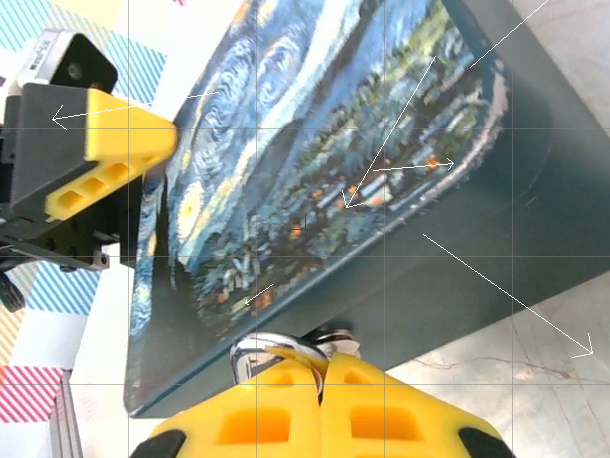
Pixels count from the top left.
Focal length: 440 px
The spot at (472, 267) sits 3.9 inches from the camera.
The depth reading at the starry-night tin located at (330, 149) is 3.9 inches.
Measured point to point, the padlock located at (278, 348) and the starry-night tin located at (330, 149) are 1.8 inches apart.
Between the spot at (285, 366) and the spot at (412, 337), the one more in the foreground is the spot at (285, 366).
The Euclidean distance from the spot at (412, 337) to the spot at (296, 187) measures 2.5 inches.
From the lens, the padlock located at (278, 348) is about 3.5 inches away.
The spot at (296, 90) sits 4.7 inches from the camera.
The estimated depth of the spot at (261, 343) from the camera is 3.6 inches.
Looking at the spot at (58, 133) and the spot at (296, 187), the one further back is the spot at (58, 133).
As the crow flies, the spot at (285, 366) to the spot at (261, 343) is 0.3 inches.
